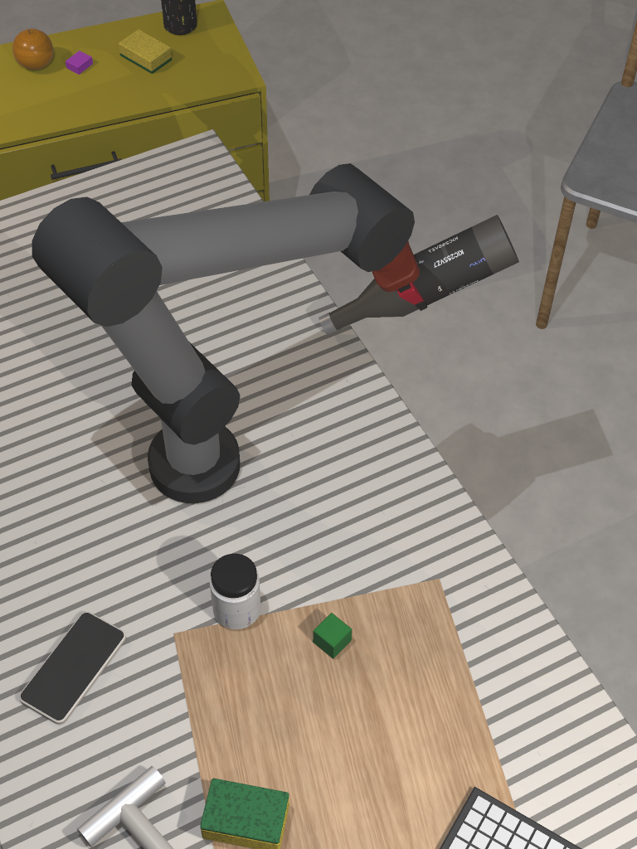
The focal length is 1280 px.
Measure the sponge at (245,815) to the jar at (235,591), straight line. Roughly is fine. 0.3 m
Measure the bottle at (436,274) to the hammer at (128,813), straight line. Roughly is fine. 0.9 m
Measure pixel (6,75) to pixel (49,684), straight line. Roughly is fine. 1.5 m
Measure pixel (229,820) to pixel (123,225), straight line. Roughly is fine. 0.7 m
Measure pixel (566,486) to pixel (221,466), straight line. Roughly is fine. 1.3 m
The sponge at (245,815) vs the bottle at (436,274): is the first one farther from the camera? no
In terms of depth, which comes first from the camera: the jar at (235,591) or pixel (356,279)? the jar at (235,591)
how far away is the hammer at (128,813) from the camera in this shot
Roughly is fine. 1.5 m
